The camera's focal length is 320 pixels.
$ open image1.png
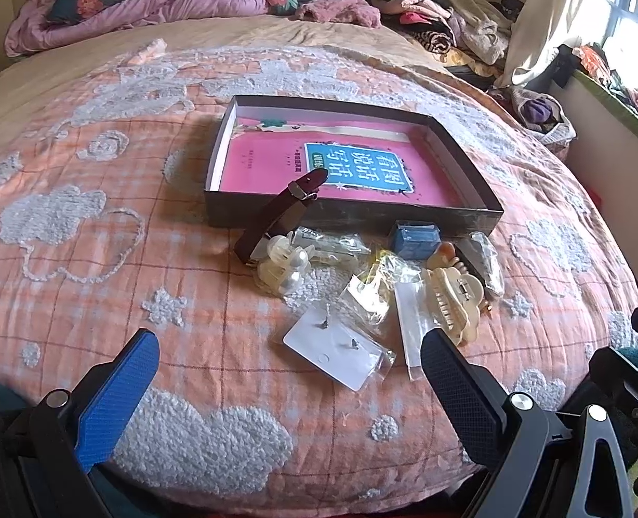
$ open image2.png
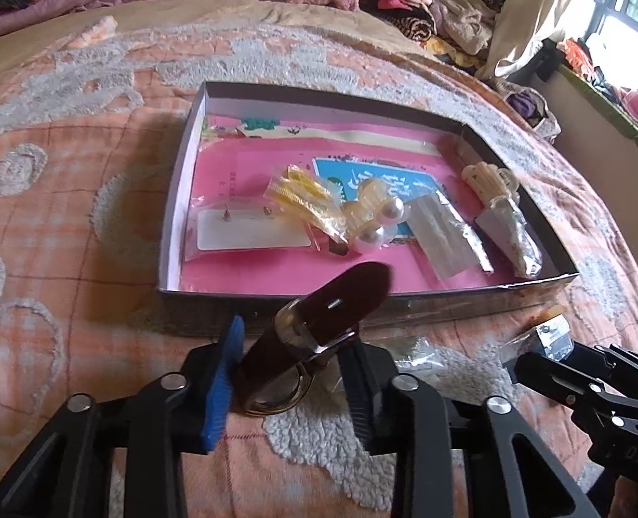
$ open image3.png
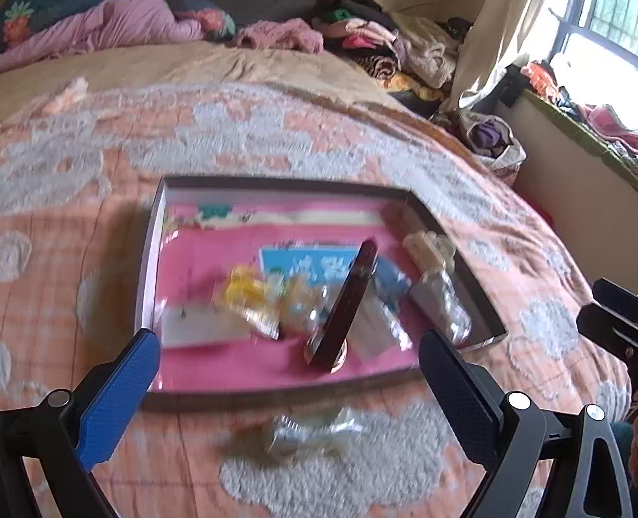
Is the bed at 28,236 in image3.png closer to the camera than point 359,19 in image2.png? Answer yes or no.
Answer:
yes
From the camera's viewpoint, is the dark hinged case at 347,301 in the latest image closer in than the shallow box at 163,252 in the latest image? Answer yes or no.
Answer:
yes
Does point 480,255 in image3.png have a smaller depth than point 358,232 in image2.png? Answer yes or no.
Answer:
no
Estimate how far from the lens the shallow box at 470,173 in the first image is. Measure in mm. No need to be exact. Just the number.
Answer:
358
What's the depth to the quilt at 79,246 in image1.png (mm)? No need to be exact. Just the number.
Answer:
234
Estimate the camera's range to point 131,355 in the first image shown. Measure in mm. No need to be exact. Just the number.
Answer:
83
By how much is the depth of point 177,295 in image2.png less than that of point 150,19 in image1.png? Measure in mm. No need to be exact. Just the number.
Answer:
879
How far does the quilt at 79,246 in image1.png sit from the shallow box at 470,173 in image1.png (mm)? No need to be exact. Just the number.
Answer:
438
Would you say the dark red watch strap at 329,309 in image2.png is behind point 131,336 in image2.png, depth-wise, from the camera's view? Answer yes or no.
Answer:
no
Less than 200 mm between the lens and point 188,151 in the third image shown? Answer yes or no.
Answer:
no
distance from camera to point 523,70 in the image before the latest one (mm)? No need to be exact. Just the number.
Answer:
1307
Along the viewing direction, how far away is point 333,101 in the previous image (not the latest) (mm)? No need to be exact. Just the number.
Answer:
289
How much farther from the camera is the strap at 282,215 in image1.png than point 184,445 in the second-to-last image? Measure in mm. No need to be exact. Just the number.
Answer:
172
